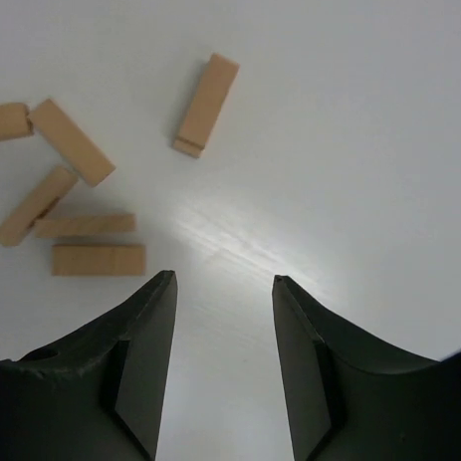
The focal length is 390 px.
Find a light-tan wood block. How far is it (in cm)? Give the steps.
Pixel: (60, 179)
Edges: (0, 243), (69, 171)
Size in the image = sqrt((69 - 0)**2 + (243 - 171)**2) = 100 px
Actual size ~ 7.6 cm
Depth = focal length * actual size / size in the image = 390 * 7.6 / 100 = 29.6 cm
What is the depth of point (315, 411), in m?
0.076
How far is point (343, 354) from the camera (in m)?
0.072
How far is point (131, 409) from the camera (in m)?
0.082
